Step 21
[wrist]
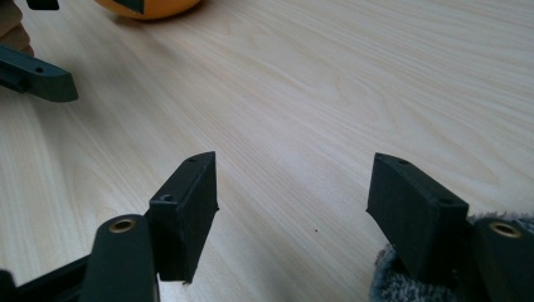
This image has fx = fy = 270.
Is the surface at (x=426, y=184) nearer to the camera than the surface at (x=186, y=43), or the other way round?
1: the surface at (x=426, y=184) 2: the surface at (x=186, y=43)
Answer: 1: the surface at (x=426, y=184)
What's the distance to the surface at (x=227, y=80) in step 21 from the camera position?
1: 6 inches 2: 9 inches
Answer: 2: 9 inches
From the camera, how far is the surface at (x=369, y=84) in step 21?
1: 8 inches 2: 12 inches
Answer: 1: 8 inches
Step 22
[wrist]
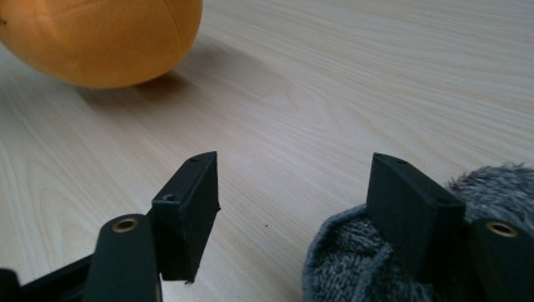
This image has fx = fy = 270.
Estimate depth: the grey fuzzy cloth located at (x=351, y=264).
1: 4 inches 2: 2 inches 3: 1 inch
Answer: 1: 4 inches
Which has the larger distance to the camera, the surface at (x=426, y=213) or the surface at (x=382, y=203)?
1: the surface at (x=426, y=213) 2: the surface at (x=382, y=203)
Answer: 2: the surface at (x=382, y=203)
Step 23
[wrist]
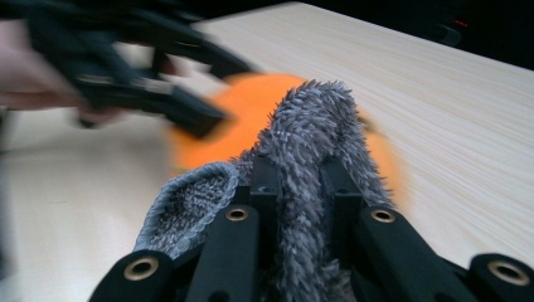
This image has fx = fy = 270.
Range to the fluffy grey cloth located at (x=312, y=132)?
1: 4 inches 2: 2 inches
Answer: 1: 4 inches
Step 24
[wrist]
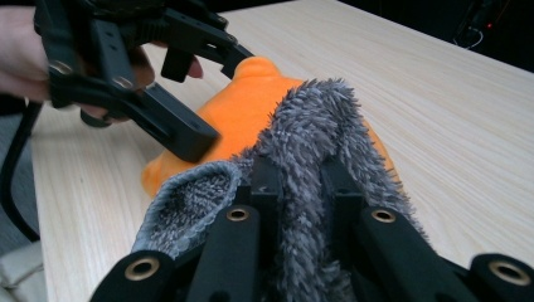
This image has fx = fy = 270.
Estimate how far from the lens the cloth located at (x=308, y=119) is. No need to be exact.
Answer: 4 inches.
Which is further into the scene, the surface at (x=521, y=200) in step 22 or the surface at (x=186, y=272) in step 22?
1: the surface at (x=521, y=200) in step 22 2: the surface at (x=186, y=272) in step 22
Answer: 1: the surface at (x=521, y=200) in step 22
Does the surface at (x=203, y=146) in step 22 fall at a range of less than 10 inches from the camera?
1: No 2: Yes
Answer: 2: Yes
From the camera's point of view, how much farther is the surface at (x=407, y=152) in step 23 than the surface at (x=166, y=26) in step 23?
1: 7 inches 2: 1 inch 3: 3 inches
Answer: 3: 3 inches
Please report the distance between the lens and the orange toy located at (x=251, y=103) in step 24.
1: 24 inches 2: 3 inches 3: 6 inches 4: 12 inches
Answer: 3: 6 inches
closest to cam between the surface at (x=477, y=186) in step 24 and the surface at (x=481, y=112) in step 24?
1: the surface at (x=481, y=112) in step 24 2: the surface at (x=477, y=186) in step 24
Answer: 2: the surface at (x=477, y=186) in step 24
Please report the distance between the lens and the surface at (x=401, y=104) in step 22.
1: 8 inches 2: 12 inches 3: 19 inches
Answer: 1: 8 inches
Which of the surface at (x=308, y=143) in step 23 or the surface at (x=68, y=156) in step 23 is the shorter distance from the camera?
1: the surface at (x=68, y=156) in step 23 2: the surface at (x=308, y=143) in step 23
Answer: 2: the surface at (x=308, y=143) in step 23
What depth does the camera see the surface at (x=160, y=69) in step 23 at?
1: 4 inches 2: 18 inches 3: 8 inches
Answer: 3: 8 inches
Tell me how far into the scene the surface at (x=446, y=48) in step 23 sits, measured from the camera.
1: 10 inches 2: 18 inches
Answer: 2: 18 inches
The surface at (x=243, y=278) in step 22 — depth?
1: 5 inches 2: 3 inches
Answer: 1: 5 inches
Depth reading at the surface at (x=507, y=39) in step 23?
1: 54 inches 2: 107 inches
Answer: 1: 54 inches
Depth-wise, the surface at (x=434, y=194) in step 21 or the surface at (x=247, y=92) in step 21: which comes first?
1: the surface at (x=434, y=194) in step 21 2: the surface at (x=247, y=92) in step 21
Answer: 1: the surface at (x=434, y=194) in step 21
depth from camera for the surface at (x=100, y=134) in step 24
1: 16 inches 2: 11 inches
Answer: 2: 11 inches
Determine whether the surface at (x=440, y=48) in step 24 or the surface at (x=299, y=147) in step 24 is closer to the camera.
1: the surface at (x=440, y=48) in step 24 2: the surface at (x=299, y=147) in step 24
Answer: 2: the surface at (x=299, y=147) in step 24
